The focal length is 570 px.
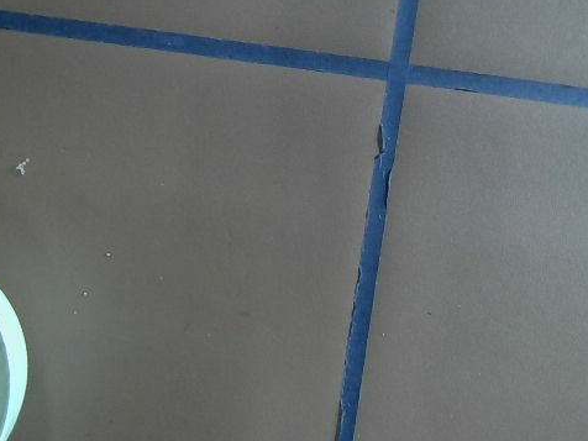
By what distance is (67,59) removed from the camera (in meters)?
0.30

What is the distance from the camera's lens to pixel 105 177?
0.30 m

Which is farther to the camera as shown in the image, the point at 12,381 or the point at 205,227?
the point at 205,227

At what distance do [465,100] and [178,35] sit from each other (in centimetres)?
15.5

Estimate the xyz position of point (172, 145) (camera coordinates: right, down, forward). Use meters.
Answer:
(-0.065, -0.040, 0.303)

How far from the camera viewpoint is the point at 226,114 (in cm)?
30.3

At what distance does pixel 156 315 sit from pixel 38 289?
65 millimetres

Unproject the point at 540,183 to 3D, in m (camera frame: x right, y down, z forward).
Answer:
(0.130, -0.019, 0.303)

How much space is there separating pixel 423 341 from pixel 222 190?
133 mm

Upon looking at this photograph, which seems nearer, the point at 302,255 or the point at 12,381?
the point at 12,381

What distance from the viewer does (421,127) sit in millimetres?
303

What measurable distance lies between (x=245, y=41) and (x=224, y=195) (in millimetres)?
82

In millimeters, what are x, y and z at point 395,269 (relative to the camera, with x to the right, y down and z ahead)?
(54, 26, 303)

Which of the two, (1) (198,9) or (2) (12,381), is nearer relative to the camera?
(2) (12,381)

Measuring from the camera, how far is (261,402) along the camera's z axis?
302 mm

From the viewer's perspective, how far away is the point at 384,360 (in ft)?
0.99

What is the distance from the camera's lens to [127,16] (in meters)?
0.30

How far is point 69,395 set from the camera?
302 millimetres

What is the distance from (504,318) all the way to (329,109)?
0.474ft

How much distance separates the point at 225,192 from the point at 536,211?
165 millimetres

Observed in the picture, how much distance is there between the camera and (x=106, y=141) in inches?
11.92
